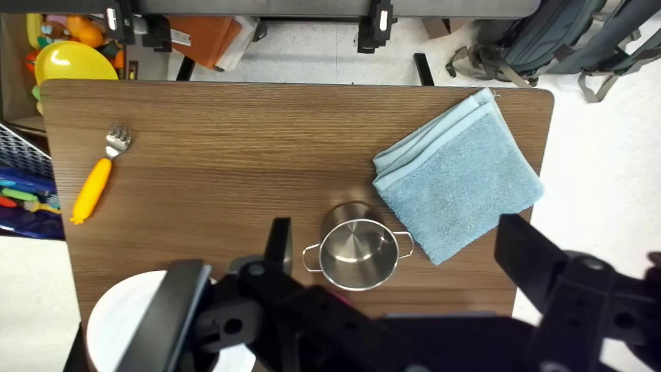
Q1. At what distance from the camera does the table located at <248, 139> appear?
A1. The camera is 50.8 centimeters from the table located at <248, 139>.

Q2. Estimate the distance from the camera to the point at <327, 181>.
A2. It's about 52.8 centimeters away.

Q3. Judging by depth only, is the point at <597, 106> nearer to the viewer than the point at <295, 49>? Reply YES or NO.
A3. NO

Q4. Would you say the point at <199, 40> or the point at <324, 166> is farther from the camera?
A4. The point at <199, 40> is deeper.

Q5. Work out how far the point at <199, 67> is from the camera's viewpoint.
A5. The point at <199, 67> sits about 114.4 centimeters away.

